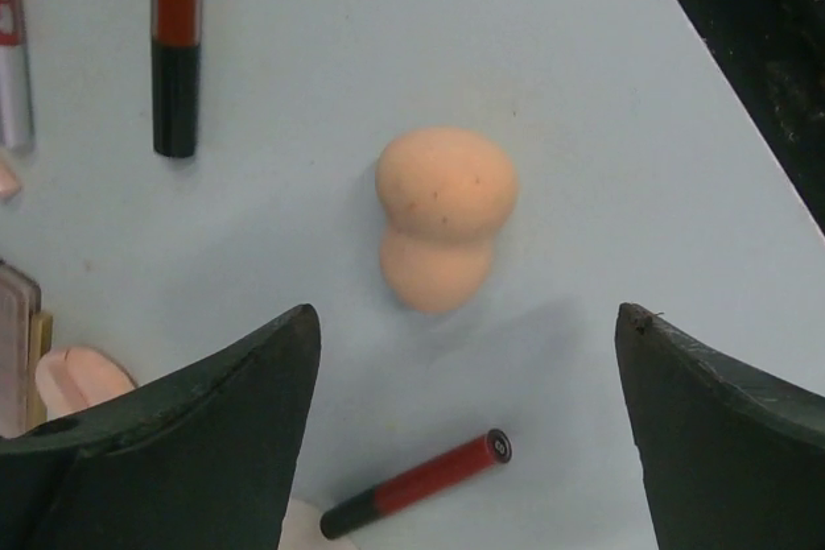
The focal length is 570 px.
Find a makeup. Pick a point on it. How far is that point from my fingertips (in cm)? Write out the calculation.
Where the fingertips would meet: at (466, 316), depth ≈ 14.9 cm
Makeup: at (180, 120), depth ≈ 18.8 cm
Forward = object depth − fingertip depth = 18.8 − 14.9 = 3.9 cm
Right of the fingertips ≈ -9.6 cm
Down from the fingertips ≈ -6.0 cm
Straight-line distance = √(forward² + right² + down²) = √(3.9² + (-9.6)² + (-6.0)²) = 12.0 cm
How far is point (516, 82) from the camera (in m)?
0.158
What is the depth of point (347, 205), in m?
0.191
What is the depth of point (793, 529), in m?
0.067
